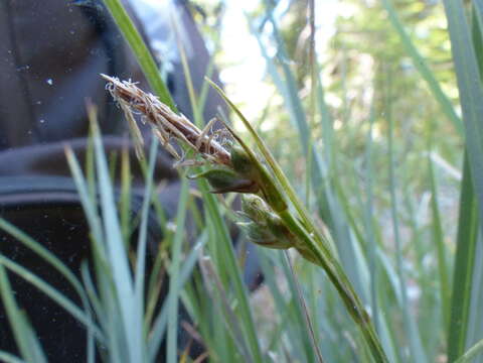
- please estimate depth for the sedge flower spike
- 7.0 centimeters
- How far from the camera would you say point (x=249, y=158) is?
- 6.8 centimeters
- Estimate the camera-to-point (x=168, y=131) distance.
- 7.1 centimeters
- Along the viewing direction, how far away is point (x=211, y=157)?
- 7.0 centimeters
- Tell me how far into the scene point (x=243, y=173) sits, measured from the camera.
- 6.8 centimeters
